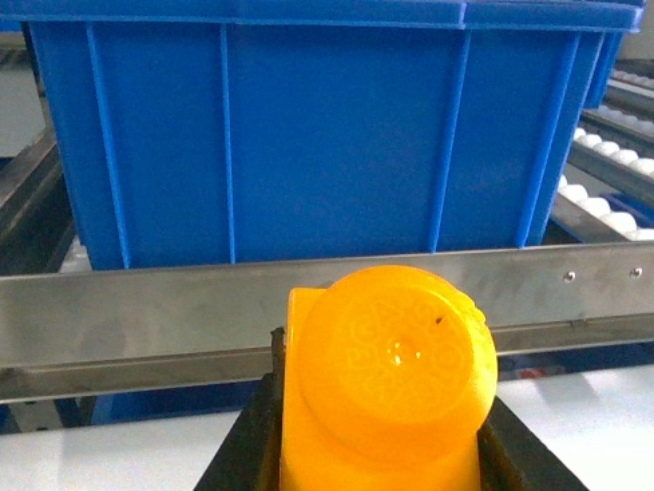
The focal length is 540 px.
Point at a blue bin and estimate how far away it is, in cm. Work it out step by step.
Position in the image: (318, 127)
Edge pixels: (57, 128), (582, 105)
Size in the image = sqrt((582 - 57)^2 + (128 - 105)^2) = 526 px
Real size ≈ 31.7 cm
Depth = focal length * real size / size in the image = 540 * 31.7 / 526 = 32.5 cm
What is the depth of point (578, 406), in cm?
49.4
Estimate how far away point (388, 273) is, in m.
0.079
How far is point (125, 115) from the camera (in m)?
0.296
